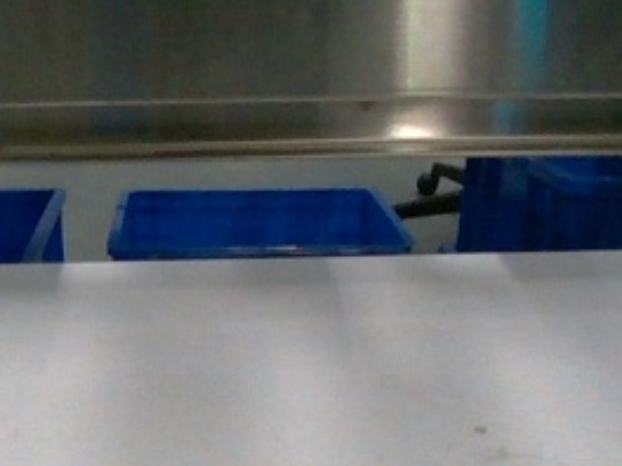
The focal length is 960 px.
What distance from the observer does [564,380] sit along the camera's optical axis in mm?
488

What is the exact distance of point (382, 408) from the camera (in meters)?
0.459

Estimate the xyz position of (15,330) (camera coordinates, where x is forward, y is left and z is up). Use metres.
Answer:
(0.508, 0.161, -0.054)

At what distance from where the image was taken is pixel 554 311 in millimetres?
551

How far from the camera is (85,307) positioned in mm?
532

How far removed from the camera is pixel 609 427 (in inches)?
17.87

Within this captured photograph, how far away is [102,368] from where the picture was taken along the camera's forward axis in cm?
47.9

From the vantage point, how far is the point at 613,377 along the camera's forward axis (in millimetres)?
493

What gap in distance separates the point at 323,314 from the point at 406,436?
0.378 ft

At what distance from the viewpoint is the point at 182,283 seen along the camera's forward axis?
563 millimetres

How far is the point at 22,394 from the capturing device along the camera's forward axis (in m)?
0.456

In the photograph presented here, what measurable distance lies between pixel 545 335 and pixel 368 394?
11.5 centimetres

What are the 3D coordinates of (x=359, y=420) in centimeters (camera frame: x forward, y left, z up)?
(45.0, -2.3, -8.9)

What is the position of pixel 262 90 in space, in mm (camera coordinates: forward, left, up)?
(507, 26, 74)
